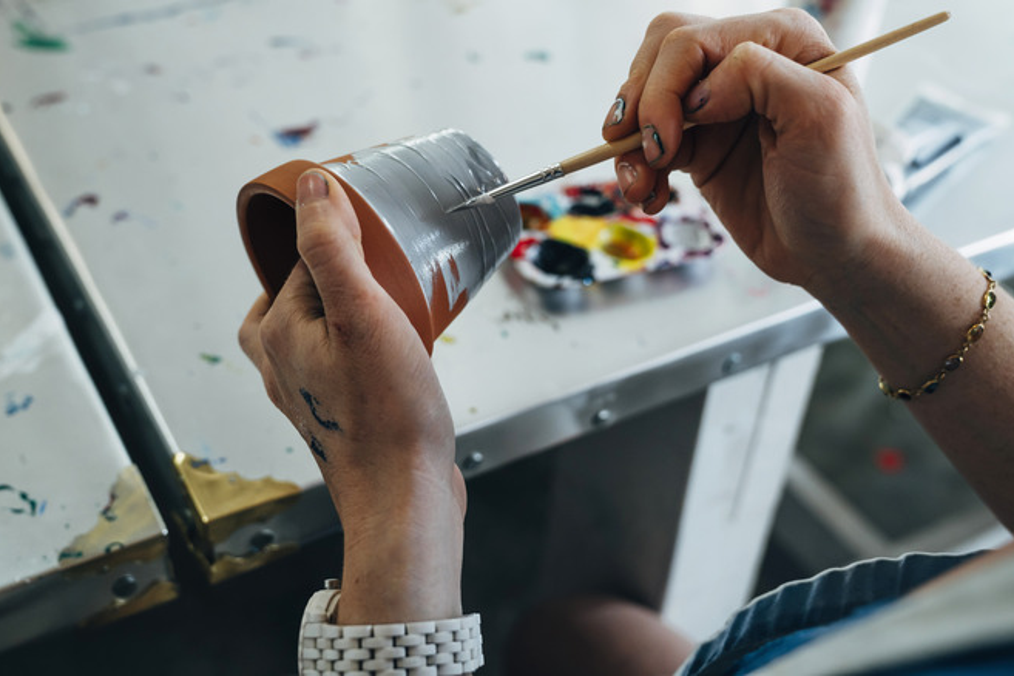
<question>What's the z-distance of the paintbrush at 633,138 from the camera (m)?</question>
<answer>0.397 meters</answer>
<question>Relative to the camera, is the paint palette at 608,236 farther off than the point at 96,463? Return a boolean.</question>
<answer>true</answer>
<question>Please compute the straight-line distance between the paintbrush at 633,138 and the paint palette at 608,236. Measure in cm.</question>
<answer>8.7 centimeters</answer>
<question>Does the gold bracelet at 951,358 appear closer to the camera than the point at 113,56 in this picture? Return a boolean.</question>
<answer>true</answer>
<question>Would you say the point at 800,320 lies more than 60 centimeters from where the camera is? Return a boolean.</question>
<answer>false</answer>
